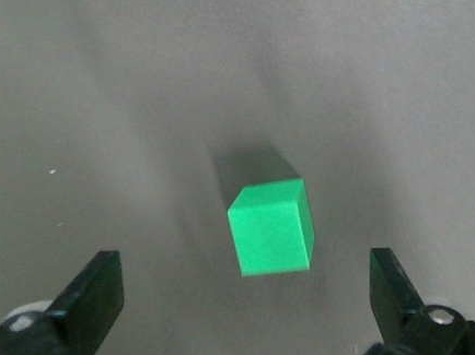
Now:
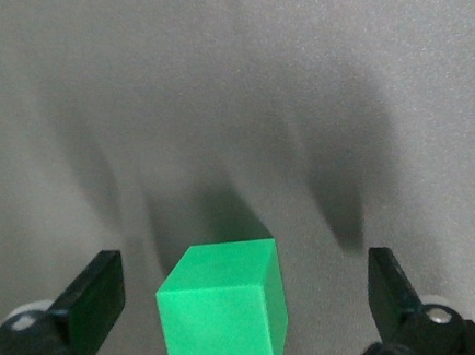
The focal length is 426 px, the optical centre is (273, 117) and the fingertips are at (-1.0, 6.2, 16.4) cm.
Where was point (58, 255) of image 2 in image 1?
[146, 201]
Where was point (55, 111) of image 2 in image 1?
[141, 96]
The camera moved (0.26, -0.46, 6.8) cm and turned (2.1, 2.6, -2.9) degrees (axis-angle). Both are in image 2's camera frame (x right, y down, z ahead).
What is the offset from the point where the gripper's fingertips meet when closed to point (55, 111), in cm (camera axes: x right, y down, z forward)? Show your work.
Match in image 1: (141, 96)
Lens distortion: small
With the camera's turn undone = (141, 96) rotated by (-2.1, -2.6, 2.9) degrees = (121, 104)
Parallax in x = 121 - 55 = 66 px
Pixels from centre = 121 - 273 = -152 px
Depth = (focal length * move right - pixels from centre * move ahead) / parallax = (426 * 0.26 - (-152) * 6.8) / 66 = (110.76 - (-1033.6)) / 66 = 1144.36 / 66 = 17.3 cm
Right of the camera ≈ -9.0 cm
Down from the camera ≈ -0.2 cm
Offset = (right, down, depth) - fingertips = (-9.0, -0.2, 17.3) - (-1.0, 6.2, 16.4) = (-8.0, -6.4, 0.9) cm
Would the fingertips close on that exact spot? no
